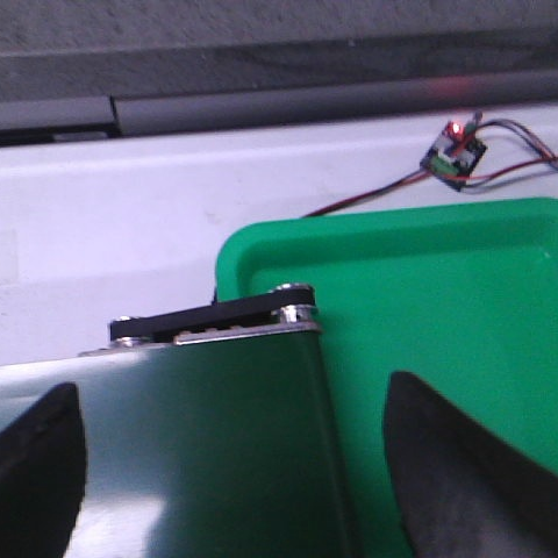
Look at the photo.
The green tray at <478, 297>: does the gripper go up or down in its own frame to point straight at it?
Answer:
down
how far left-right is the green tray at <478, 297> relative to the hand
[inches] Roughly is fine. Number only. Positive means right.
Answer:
6
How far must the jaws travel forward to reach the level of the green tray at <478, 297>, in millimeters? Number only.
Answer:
259
